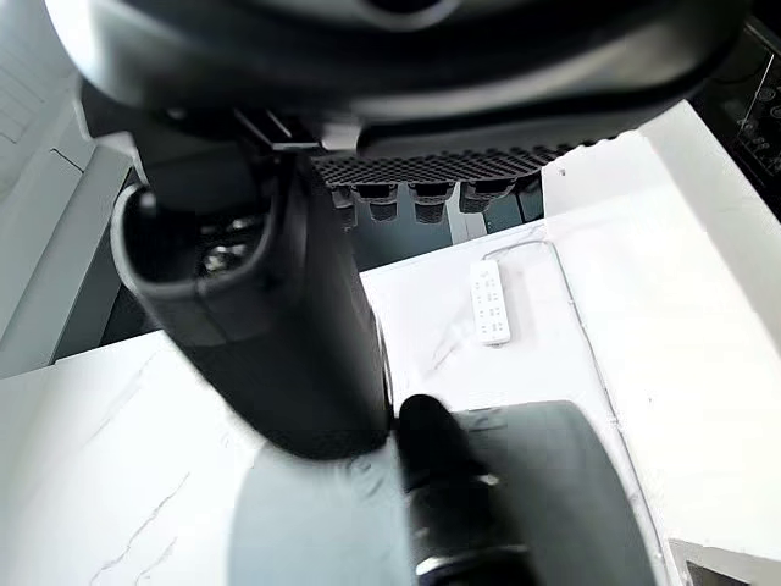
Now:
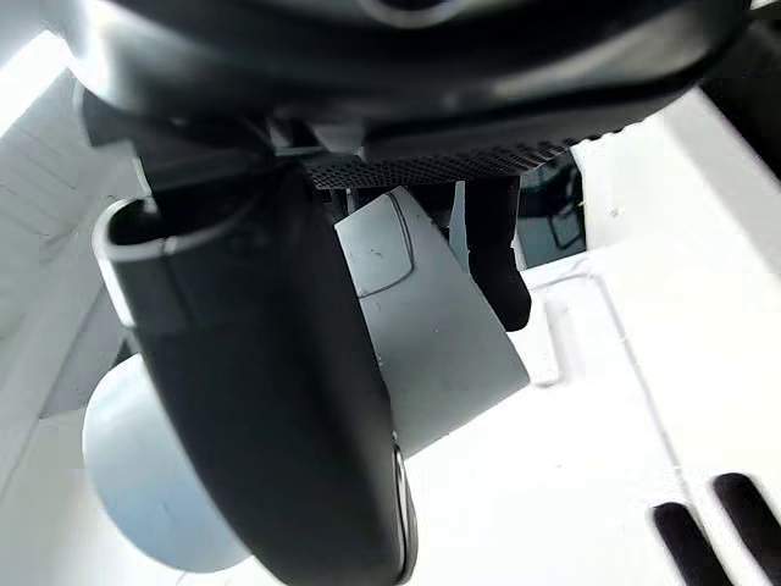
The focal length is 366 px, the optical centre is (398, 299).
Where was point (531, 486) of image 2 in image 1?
hidden
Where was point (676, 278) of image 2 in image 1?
[611, 227]
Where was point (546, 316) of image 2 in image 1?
[500, 279]
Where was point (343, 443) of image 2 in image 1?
on the gripper
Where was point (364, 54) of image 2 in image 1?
on the gripper
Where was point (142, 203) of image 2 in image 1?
on the gripper
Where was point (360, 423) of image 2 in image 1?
on the gripper
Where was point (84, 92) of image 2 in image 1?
on the gripper
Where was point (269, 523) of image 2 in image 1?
on the gripper
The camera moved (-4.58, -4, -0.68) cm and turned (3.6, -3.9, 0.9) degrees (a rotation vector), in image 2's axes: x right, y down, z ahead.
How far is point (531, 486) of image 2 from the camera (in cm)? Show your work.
Same point in image 1: hidden, so can't triangulate
Depth by eye ≈ 76.6 cm
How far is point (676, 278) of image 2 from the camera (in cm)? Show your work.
Same point in image 1: (611, 227)
Lens distortion: small
Corrected for the turn = (611, 227) rotated by (-3.6, 3.9, -0.9) degrees = (642, 244)
Parallax in x = 642 − 676 = -34 px
Pixels from centre = 642 − 398 = 244 px
Depth = (focal length × move right − pixels from centre × move ahead) / parallax = (366 × (-4.58) − 244 × (-0.68)) / (-34) = (-1676.28 − (-165.92)) / (-34) = -1510.36 / (-34) = 44.4 cm
